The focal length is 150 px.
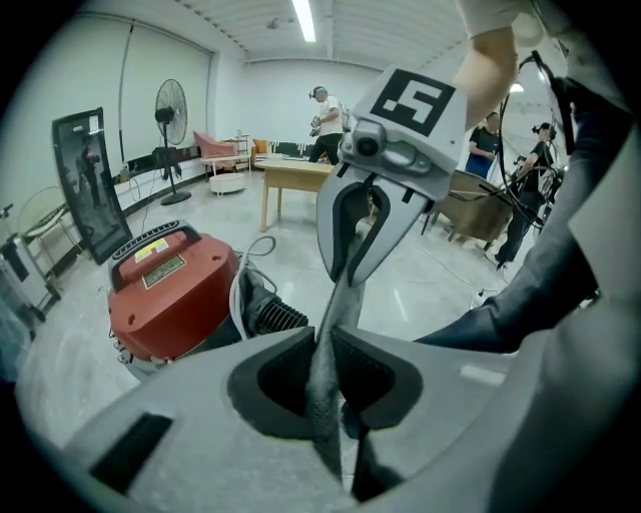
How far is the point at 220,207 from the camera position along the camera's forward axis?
52.24 inches

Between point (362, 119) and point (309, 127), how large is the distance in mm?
3945

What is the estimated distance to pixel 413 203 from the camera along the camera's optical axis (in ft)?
0.370

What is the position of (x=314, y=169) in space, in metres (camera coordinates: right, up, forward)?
(-0.033, 0.461, 0.786)

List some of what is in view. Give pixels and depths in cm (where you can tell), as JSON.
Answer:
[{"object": "red vacuum cleaner", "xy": [166, 290]}, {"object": "thin grey fabric dust bag", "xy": [339, 302], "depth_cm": 11.3}]

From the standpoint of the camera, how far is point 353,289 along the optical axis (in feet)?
0.431

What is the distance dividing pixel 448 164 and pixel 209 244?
0.946ft

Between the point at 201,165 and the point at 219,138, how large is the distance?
0.740 m

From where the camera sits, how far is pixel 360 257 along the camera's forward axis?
0.129m

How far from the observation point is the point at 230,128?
2.479 metres

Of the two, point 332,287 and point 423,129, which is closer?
point 423,129

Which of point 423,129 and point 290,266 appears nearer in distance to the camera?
point 423,129

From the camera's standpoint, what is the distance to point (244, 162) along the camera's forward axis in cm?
297.3

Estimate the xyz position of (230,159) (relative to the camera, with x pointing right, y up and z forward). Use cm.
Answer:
(-97.0, 99.4, 133.9)

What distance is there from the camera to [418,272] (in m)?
0.923

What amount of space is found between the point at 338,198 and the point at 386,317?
26.75 inches

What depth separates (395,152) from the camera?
10.5 cm

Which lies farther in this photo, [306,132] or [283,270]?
[306,132]
